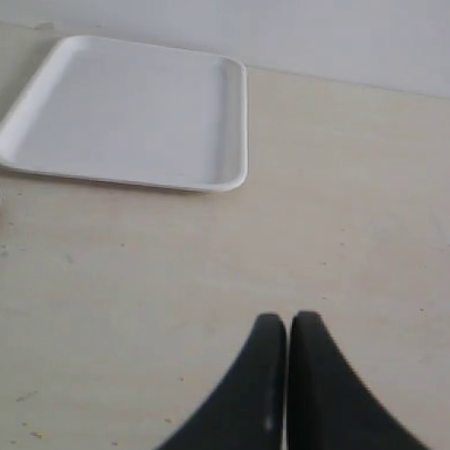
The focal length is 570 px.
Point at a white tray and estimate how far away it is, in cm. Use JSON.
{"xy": [112, 110], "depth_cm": 52.7}
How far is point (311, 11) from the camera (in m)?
0.629
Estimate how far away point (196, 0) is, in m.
0.623
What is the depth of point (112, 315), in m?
0.341
